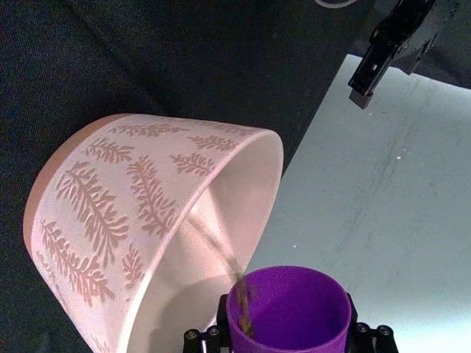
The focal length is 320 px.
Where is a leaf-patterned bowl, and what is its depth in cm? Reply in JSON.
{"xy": [107, 195], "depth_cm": 11.8}
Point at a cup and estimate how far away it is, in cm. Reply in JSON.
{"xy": [288, 318], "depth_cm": 16.5}
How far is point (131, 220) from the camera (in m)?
0.109
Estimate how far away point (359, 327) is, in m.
0.141
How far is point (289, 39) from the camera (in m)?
0.325
